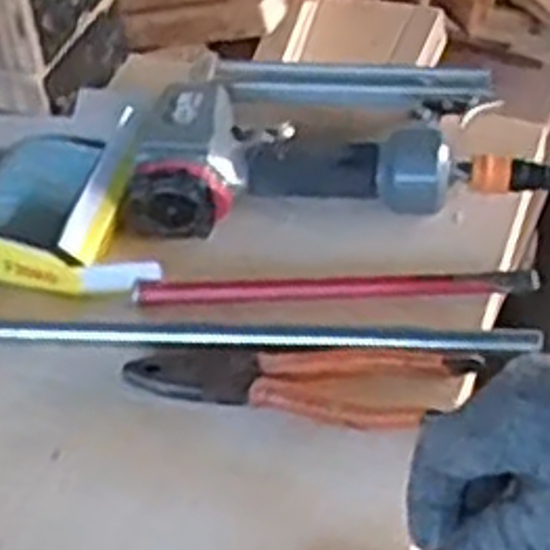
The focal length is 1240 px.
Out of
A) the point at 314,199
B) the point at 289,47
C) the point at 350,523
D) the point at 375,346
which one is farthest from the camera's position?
the point at 289,47

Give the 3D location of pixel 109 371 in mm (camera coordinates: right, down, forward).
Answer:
(-90, 53, 698)

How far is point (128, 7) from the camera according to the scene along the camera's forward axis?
4.260 feet

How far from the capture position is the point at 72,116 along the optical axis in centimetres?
82.3

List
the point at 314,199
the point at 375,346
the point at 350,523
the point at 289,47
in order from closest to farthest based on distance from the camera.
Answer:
the point at 350,523 → the point at 375,346 → the point at 314,199 → the point at 289,47

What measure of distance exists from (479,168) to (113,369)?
0.251 metres

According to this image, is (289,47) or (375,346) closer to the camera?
(375,346)

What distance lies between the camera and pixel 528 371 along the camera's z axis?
1.596 feet

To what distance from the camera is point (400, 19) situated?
4.494ft

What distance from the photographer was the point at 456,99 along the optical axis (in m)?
0.812

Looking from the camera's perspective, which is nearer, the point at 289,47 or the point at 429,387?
the point at 429,387

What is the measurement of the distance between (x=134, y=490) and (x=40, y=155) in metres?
0.270

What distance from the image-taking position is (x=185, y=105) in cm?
77.9

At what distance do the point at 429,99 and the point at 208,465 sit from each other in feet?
0.999

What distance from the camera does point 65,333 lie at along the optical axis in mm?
719

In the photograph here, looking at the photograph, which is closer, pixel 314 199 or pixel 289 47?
pixel 314 199

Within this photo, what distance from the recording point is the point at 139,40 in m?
1.301

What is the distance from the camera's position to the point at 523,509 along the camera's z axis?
0.471m

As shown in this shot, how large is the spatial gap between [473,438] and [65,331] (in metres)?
0.310

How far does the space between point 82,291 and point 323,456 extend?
0.615 ft

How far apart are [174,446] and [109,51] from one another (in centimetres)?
33.0

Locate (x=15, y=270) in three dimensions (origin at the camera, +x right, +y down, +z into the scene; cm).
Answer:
(-15.1, -0.3, 74.9)

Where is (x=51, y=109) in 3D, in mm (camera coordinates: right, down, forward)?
(-146, -109, 832)
